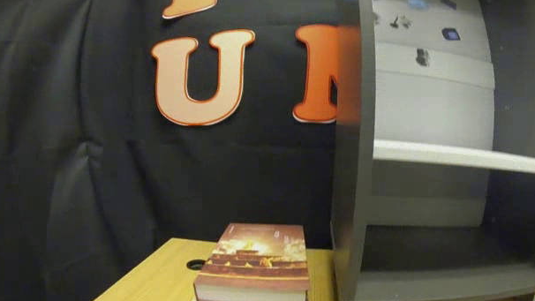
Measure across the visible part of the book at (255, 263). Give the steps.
True span ≈ 16.6 cm
Opposite edges: (206, 261), (307, 267)
Span in the image = sqrt((307 - 206)^2 + (267 - 261)^2) = 101 px
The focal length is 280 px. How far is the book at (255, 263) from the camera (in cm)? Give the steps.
Distance from the camera = focal length * true span / span in the image = 280 * 16.6 / 101 = 46.0 cm
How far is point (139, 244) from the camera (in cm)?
93.9
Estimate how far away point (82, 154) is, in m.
0.77
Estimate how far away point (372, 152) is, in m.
0.28
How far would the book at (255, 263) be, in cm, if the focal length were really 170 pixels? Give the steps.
Distance from the camera = focal length * true span / span in the image = 170 * 16.6 / 101 = 27.9 cm
